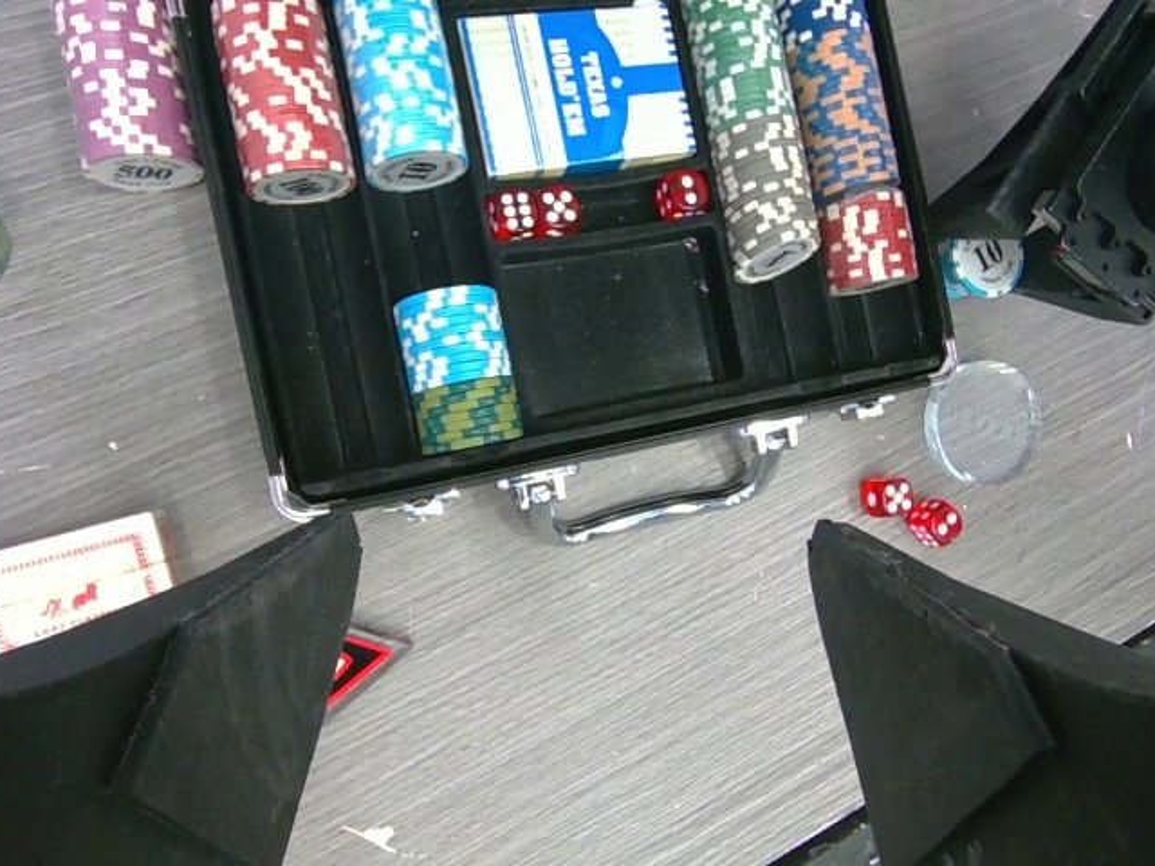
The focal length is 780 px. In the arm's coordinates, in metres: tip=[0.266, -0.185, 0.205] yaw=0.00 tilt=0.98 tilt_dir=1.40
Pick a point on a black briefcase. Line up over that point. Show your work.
Black briefcase: pixel (619, 329)
Where the gripper would land: (476, 514)
Error right in the image ≈ 0.060 m
Error up in the image ≈ 0.081 m
Image right, in the arm's axes = (cos(yaw), sin(yaw)) = (cos(0.00), sin(0.00)) = (1.000, 0.000)
Image up, in the arm's axes = (-sin(yaw), cos(yaw)) = (0.000, 1.000)
Move = error right × image right + error up × image up = 0.060 × (1.000, 0.000) + 0.081 × (0.000, 1.000) = (0.060, 0.081) m
New position = tip + move = (0.266, -0.185) + (0.060, 0.081) = (0.326, -0.104) m
Length of the move = √(0.060² + 0.081²) = 0.101 m
Already lined up (within 0.02 m)? 0.101 ≥ 0.02, so no
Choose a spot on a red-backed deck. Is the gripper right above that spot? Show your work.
Red-backed deck: pixel (64, 578)
Where the gripper would land: (476, 514)
Error right in the image ≈ -0.150 m
Error up in the image ≈ -0.022 m
Image right, in the arm's axes = (cos(yaw), sin(yaw)) = (cos(0.00), sin(0.00)) = (1.000, 0.000)
Image up, in the arm's axes = (-sin(yaw), cos(yaw)) = (0.000, 1.000)
Move = error right × image right + error up × image up = -0.150 × (1.000, 0.000) + (-0.022) × (0.000, 1.000) = (-0.150, -0.022) m
New position = tip + move = (0.266, -0.185) + (-0.150, -0.022) = (0.116, -0.207) m
Length of the move = √((-0.150)² + (-0.022)²) = 0.152 m
Lined up (within 0.02 m)? 0.152 ≥ 0.02, so no
